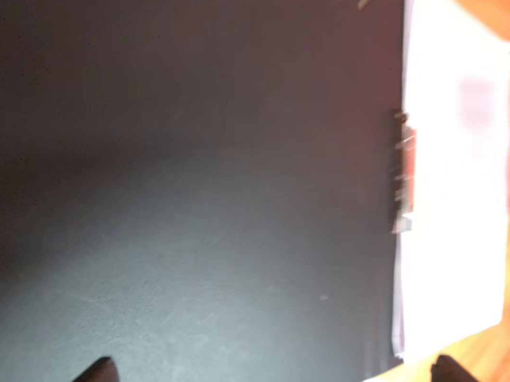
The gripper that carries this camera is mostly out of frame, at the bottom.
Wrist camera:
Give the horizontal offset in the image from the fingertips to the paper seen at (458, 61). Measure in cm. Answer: right by 19.5 cm
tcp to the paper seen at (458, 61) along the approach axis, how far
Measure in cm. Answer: 28.7 cm
